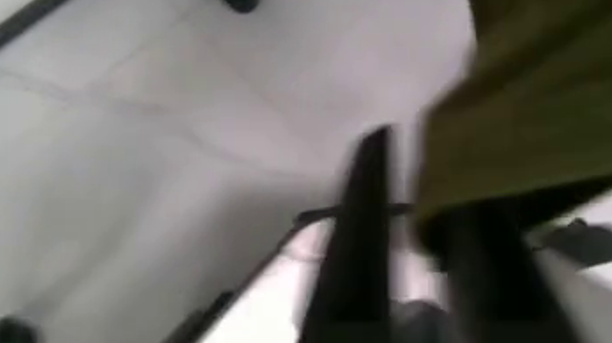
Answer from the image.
1. Say whether the spot at <413, 112> is located less than 200 cm from the camera that shot this.
Options: Yes | No
Yes
2. What's the range from the camera to the spot at <84, 96>?
Options: 60 cm | 29 cm | 13 cm | 6 cm
60 cm
3. What distance separates the spot at <13, 294> from the camera?
Options: 56 cm | 26 cm
56 cm
